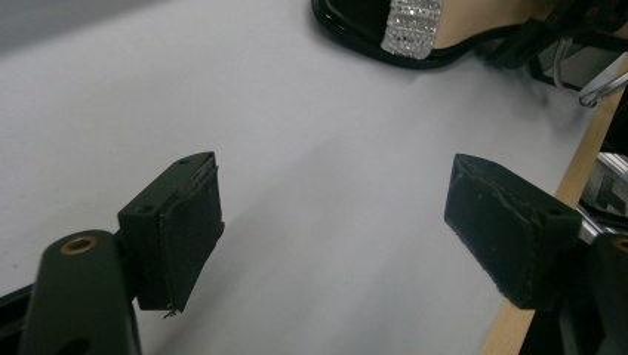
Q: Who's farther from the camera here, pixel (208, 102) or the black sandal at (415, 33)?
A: The black sandal at (415, 33).
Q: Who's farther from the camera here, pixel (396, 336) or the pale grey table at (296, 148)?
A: The pale grey table at (296, 148).
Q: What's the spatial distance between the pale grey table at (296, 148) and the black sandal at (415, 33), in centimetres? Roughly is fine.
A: 10 centimetres.
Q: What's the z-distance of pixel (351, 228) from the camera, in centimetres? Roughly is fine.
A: 16 centimetres.
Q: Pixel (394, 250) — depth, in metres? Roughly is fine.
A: 0.16 metres.
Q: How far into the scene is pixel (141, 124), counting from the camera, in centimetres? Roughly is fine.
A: 14 centimetres.
